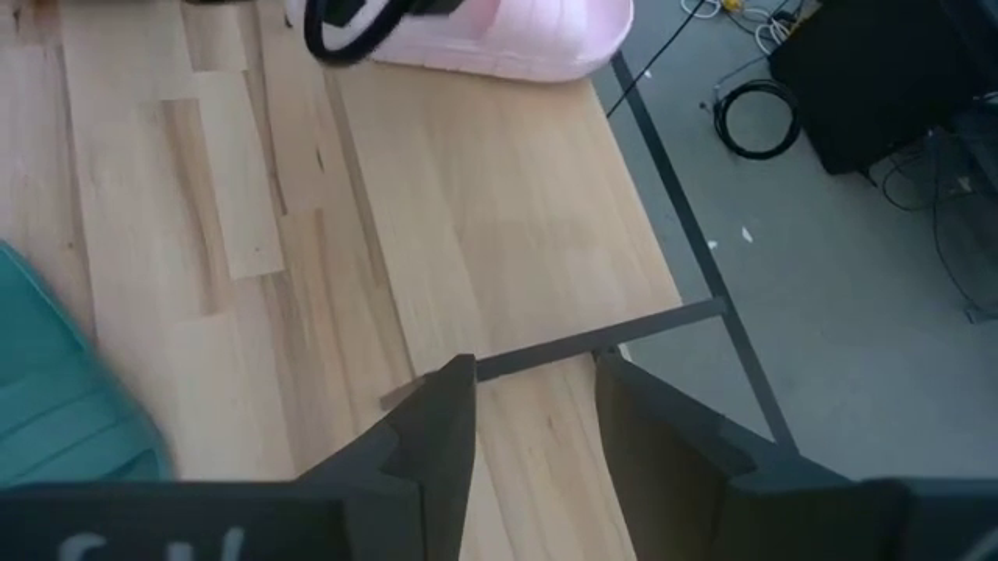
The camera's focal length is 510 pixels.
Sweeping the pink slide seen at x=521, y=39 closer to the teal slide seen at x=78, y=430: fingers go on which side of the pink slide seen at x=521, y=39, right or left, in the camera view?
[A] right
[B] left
A
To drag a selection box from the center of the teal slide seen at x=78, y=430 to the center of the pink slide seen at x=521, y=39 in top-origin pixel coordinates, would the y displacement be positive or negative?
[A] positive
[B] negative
B
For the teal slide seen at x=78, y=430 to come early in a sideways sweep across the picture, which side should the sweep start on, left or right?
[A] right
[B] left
B
